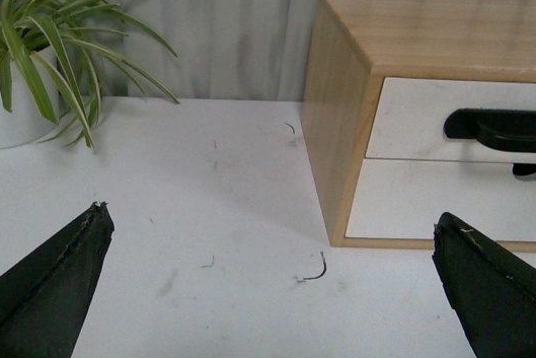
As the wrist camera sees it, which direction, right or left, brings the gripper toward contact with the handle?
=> right
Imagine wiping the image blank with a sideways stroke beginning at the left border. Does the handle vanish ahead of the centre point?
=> no
